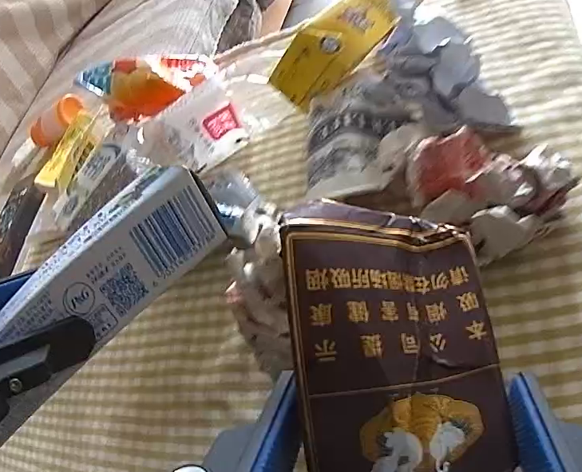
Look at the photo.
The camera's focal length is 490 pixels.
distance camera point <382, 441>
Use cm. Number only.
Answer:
9.5
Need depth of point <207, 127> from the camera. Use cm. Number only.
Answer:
33.6
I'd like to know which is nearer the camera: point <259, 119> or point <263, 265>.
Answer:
point <263, 265>
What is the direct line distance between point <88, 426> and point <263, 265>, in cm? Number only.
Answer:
20.3
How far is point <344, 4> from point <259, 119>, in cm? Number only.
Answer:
10.8
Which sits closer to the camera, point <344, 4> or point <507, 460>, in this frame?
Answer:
point <507, 460>
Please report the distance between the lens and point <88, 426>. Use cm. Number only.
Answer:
30.7
